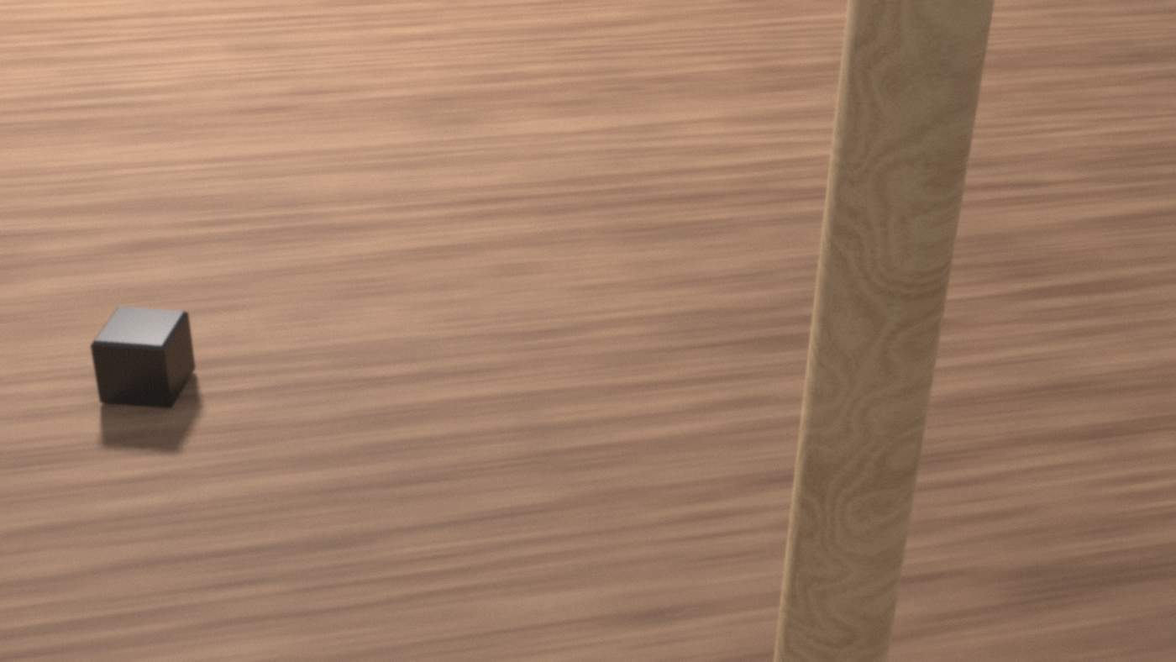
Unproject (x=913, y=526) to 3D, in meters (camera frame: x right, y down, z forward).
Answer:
(0.110, 0.066, 0.522)

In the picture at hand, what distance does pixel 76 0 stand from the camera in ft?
3.129

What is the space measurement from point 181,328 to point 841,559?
1.124 ft

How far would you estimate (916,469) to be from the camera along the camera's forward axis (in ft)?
0.971

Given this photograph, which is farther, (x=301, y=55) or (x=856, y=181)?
(x=301, y=55)

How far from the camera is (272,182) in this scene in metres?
0.739

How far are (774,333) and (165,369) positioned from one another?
23.9 cm

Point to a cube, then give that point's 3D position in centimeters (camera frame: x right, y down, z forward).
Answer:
(143,357), at (-16.1, 1.0, 56.1)

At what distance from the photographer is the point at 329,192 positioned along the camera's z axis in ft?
2.399

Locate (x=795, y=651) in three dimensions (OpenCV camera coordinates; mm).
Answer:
(42, 66, 318)

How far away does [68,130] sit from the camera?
0.786m

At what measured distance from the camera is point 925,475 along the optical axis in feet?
1.797

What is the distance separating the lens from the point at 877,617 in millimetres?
310

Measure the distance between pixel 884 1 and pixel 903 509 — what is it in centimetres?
10.2

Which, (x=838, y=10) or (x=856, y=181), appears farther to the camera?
(x=838, y=10)

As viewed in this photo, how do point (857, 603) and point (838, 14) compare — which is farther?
point (838, 14)

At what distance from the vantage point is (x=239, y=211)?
28.05 inches

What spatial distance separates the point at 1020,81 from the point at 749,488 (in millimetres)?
430
